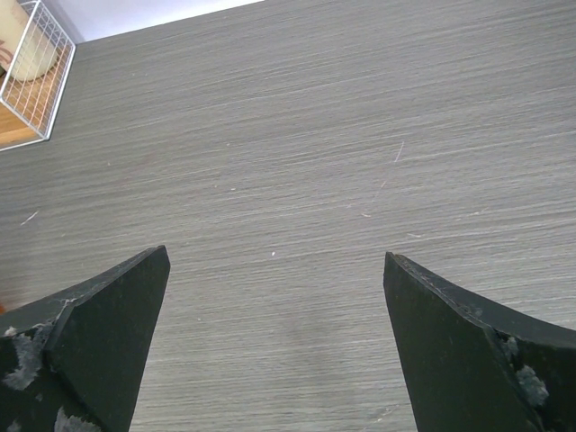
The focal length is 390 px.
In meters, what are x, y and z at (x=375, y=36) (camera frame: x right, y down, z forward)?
(0.111, -0.228, 0.494)

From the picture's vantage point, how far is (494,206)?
35.6 cm

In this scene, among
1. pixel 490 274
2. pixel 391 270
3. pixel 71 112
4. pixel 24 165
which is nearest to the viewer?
pixel 391 270

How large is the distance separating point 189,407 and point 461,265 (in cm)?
26.0

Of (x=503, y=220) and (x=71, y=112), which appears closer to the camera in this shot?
(x=503, y=220)

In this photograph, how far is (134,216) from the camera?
16.95 inches

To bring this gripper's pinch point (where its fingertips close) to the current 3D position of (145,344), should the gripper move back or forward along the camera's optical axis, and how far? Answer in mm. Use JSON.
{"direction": "back", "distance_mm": 21}

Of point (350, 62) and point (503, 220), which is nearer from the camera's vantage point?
point (503, 220)

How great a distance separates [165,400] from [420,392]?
282 millimetres

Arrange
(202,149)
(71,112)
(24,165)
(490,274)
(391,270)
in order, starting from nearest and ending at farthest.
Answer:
(391,270) → (490,274) → (202,149) → (24,165) → (71,112)

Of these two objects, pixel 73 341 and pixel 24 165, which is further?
pixel 24 165

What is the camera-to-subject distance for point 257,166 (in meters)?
0.43

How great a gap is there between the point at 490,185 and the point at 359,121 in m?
0.15

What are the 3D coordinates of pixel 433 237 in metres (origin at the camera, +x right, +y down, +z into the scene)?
(0.131, 0.019, 0.353)

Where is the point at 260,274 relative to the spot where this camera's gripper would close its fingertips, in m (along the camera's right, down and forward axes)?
(-0.021, 0.038, 0.220)

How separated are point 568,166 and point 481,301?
13.58 inches

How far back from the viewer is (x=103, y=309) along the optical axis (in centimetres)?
9.8

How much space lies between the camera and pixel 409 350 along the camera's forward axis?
0.395 feet

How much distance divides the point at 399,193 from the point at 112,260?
30.3 cm

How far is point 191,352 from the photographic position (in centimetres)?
34.5

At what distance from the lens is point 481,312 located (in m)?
0.09

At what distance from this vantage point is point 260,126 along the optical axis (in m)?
0.46

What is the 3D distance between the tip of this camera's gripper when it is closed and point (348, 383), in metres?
0.20

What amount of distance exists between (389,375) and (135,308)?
0.25 meters

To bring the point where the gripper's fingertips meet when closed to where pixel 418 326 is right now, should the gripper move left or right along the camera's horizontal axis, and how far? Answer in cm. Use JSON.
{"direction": "right", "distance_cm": 4.3}

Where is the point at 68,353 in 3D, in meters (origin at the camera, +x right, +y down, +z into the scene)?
(-0.047, 0.029, 0.082)

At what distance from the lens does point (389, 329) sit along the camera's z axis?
0.32 metres
